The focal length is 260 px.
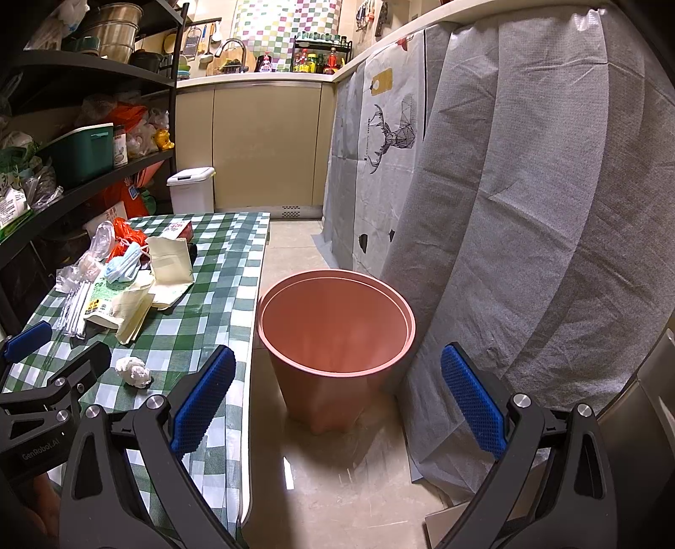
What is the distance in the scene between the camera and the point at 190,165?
1.105 metres

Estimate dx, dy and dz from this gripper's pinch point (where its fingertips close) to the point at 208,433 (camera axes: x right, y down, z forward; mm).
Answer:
(-117, 104, 52)

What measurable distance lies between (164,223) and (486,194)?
70.9 centimetres

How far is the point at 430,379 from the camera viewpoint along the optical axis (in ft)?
1.357

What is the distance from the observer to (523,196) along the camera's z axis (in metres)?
0.228

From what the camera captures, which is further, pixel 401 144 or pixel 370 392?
pixel 401 144

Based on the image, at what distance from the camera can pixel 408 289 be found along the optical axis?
44.2cm

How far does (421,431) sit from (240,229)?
1.854ft

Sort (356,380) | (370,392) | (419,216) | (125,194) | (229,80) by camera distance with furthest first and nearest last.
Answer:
1. (229,80)
2. (125,194)
3. (419,216)
4. (370,392)
5. (356,380)

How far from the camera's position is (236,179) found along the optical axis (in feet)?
4.054

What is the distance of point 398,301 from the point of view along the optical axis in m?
0.448

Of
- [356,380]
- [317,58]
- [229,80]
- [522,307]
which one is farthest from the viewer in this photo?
[317,58]

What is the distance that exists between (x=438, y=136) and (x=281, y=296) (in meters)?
0.379

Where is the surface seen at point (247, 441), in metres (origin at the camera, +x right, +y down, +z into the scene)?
(-0.080, 0.145, 0.185)

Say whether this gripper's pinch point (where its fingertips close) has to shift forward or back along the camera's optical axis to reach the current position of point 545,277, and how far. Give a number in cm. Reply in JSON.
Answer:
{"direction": "forward", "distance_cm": 6.9}

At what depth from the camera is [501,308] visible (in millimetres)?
265

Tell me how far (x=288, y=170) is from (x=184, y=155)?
0.579m

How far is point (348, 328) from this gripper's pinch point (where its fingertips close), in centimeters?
42.2

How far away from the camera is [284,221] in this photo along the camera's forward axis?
4.766 feet

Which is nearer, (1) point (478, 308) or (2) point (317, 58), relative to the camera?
(1) point (478, 308)

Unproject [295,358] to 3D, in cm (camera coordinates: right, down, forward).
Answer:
(-9.5, 18.2, 55.6)

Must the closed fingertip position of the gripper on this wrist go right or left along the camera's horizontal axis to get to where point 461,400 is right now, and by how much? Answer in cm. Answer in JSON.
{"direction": "right", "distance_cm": 4.7}

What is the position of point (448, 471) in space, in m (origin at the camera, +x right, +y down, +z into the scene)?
(0.187, 0.328, 0.314)

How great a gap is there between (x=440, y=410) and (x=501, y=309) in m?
0.210

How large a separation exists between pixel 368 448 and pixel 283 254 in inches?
34.80

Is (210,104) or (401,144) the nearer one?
(401,144)

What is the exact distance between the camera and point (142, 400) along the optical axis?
0.190 metres
